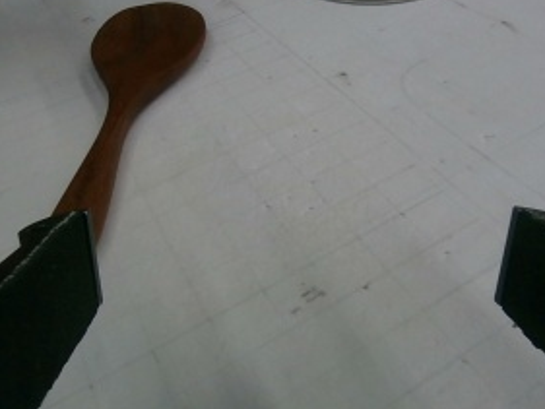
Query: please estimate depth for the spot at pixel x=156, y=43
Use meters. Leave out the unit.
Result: 0.27
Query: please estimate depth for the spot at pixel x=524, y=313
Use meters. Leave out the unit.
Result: 0.09
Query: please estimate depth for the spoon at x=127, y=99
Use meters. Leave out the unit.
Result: 0.23
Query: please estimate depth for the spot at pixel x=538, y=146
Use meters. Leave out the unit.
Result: 0.21
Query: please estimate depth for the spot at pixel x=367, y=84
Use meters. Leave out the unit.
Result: 0.25
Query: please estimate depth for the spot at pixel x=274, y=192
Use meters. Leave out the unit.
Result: 0.20
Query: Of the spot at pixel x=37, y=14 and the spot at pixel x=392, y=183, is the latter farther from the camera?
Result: No.
